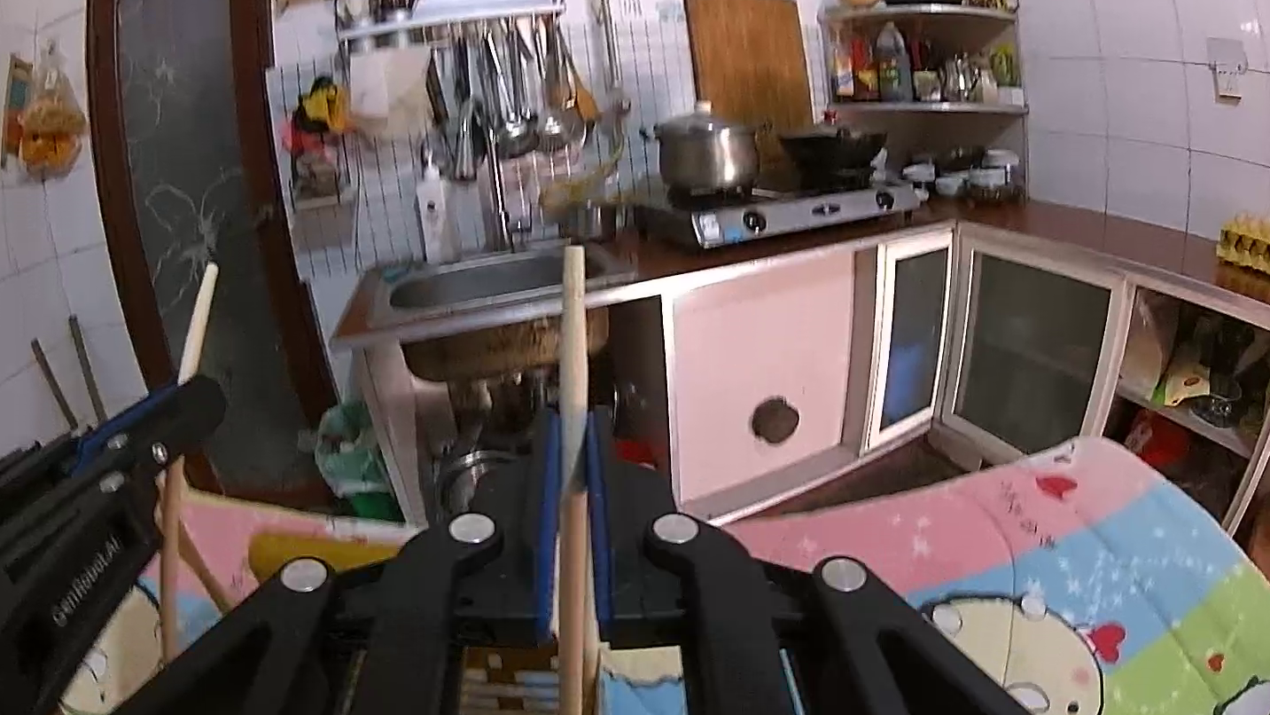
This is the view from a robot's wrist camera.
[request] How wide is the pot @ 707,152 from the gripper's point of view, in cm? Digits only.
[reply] 22.7
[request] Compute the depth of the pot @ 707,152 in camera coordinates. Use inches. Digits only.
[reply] 46.0
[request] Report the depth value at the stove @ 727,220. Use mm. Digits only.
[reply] 1091
